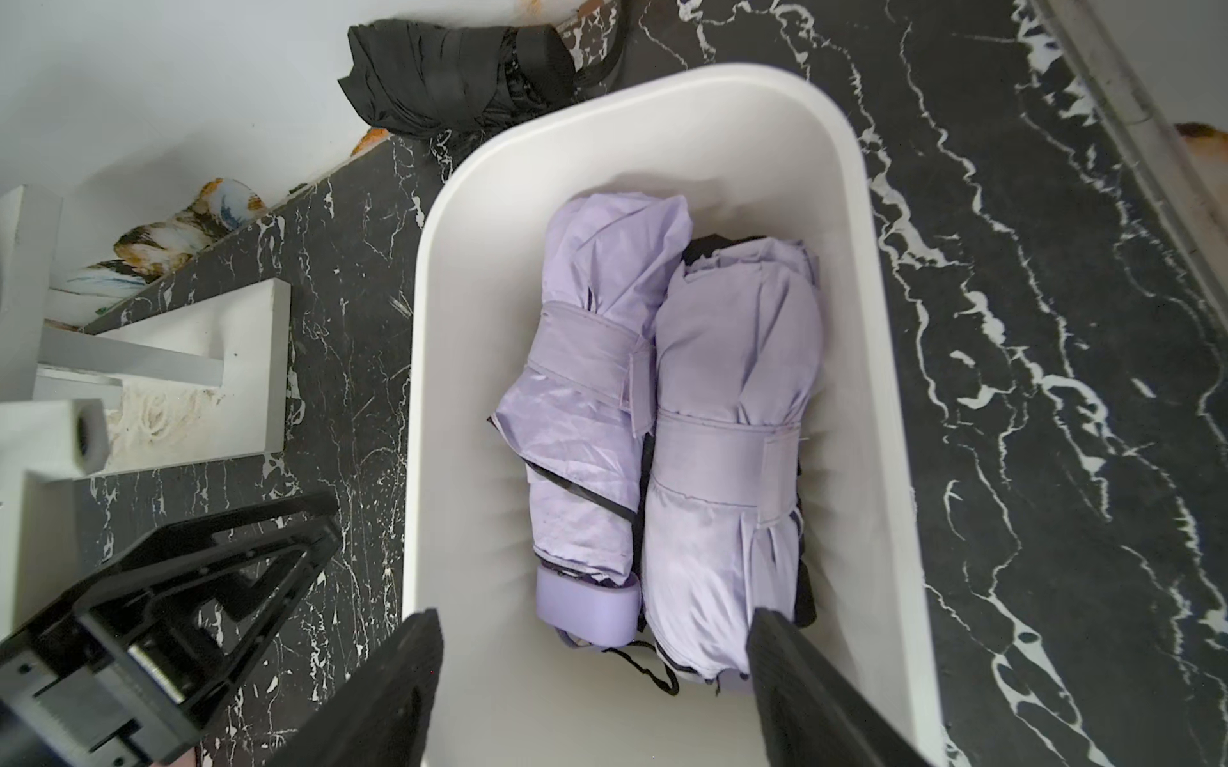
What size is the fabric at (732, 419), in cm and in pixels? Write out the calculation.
Real size ≈ 14.9 cm
Opposite edges: (717, 674), (744, 242)
Size in pixels = sqrt((744 - 717)^2 + (674 - 242)^2) = 433 px
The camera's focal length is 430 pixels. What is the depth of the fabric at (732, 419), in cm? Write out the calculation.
Depth = focal length * real size / size in pixels = 430 * 14.9 / 433 = 14.8 cm
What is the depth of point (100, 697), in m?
0.15
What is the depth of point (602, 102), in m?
0.16
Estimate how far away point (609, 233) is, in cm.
16.6
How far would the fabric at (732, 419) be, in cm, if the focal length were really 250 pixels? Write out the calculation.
Depth = focal length * real size / size in pixels = 250 * 14.9 / 433 = 8.6 cm
